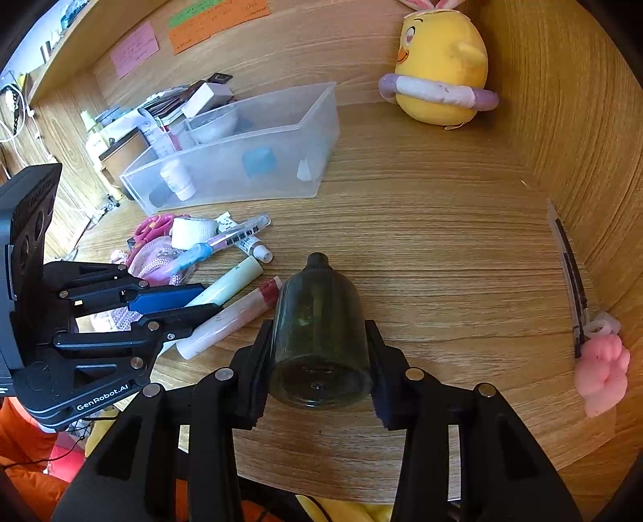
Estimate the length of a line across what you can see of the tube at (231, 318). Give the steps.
Real span ≈ 1.5 cm
Opposite edges: (225, 308), (238, 329)
Apparent span = √((238 − 225)² + (329 − 308)²) = 25 px
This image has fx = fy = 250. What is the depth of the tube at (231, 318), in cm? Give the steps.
Distance = focal length × real span / apparent span = 250 × 1.5 / 25 = 15.0 cm
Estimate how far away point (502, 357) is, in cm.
10.3
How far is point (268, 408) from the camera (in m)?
0.118
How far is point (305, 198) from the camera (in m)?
0.223
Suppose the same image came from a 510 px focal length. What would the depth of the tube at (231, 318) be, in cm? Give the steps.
Distance = focal length × real span / apparent span = 510 × 1.5 / 25 = 30.6 cm
